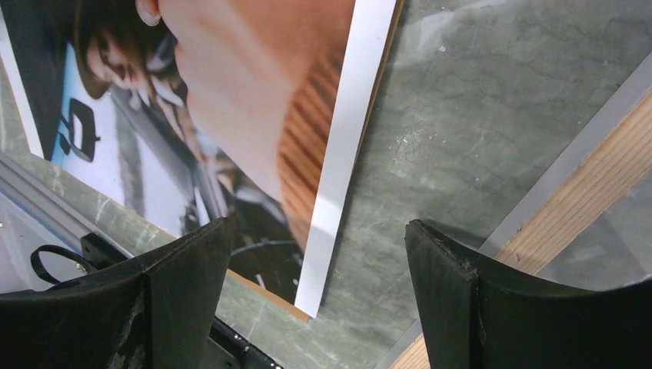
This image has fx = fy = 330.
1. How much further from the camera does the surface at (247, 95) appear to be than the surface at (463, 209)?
0.9 in, approximately.
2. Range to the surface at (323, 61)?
About 5.6 in from the camera.
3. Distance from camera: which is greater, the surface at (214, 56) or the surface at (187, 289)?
My answer is the surface at (214, 56).
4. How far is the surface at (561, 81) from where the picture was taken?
Roughly 4.4 in.
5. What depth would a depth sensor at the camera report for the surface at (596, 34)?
Somewhere near 4.0 in.
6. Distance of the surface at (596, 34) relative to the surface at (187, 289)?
About 5.9 in apart.
